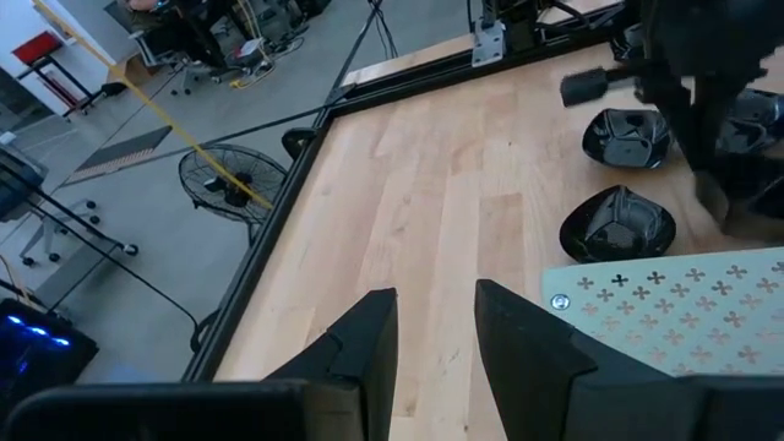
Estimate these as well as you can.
To center on the black mini plate at (x=619, y=227), the arm must translate right.
Along the tool axis, the black mini plate at (x=619, y=227) sits beyond the tool tip by 22.7 centimetres.
